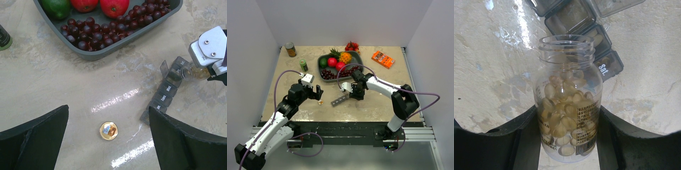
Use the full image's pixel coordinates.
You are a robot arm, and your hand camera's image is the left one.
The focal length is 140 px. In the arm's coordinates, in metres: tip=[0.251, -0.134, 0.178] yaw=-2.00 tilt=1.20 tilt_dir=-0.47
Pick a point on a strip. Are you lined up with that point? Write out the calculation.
Strip: pixel (166, 92)
Going straight down, the gripper lands at: (102, 123)
Offset right in the image ~ 0.146 m
Offset up in the image ~ 0.068 m
Image right, in the arm's axes = (cos(yaw), sin(yaw)) = (cos(-2.00), sin(-2.00)) = (-0.416, -0.909)
Image up, in the arm's axes = (-sin(yaw), cos(yaw)) = (0.909, -0.416)
Move = offset right * image right + offset up * image up = 0.146 * (-0.416, -0.909) + 0.068 * (0.909, -0.416) = (0.001, -0.161) m
Target = tip + move = (0.251, -0.134) + (0.001, -0.161) = (0.252, -0.295) m
Distance to move = sqrt(0.001**2 + (-0.161)**2) = 0.161 m
Lined up (within 0.02 m)? 0.161 >= 0.02, so no
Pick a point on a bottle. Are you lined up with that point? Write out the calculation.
Bottle: pixel (191, 72)
Going straight down, the gripper lands at: (102, 123)
Offset right in the image ~ 0.182 m
Offset up in the image ~ 0.100 m
Image right, in the arm's axes = (cos(yaw), sin(yaw)) = (cos(-2.00), sin(-2.00)) = (-0.416, -0.909)
Image up, in the arm's axes = (-sin(yaw), cos(yaw)) = (0.909, -0.416)
Move = offset right * image right + offset up * image up = 0.182 * (-0.416, -0.909) + 0.100 * (0.909, -0.416) = (0.015, -0.207) m
Target = tip + move = (0.251, -0.134) + (0.015, -0.207) = (0.266, -0.341) m
Distance to move = sqrt(0.015**2 + (-0.207)**2) = 0.208 m
Lined up (within 0.02 m)? 0.208 >= 0.02, so no
